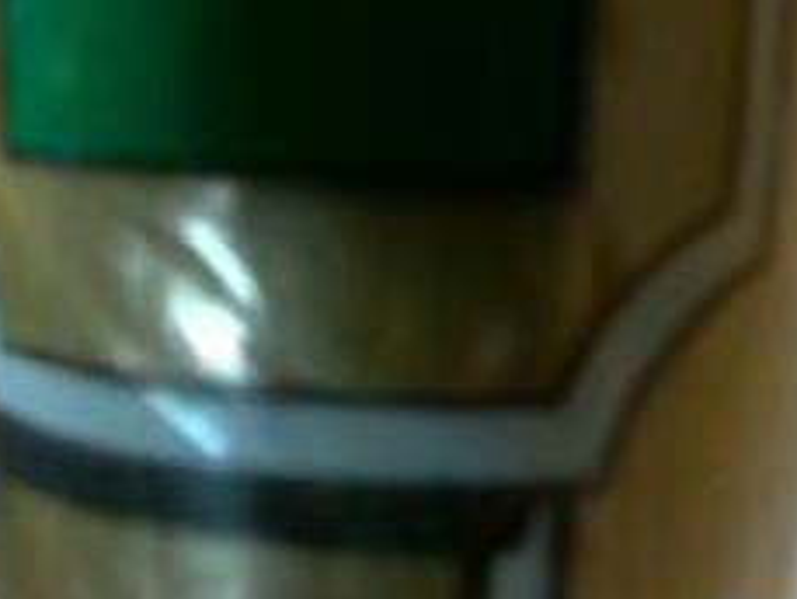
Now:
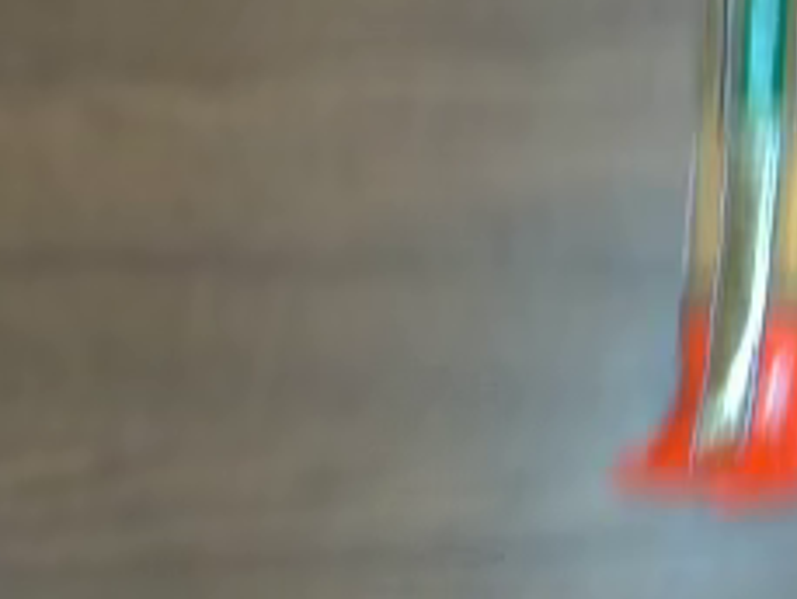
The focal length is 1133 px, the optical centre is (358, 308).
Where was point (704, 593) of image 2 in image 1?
out of view
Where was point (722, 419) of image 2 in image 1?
out of view
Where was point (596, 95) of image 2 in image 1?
out of view
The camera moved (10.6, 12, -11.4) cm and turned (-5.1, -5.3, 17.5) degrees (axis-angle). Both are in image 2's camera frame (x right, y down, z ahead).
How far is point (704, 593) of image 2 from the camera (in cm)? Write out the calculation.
Match in image 1: out of view, so can't triangulate
Depth by eye ≈ 38.3 cm
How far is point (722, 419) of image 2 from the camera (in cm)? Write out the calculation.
Match in image 1: out of view, so can't triangulate
Depth by eye ≈ 38.3 cm
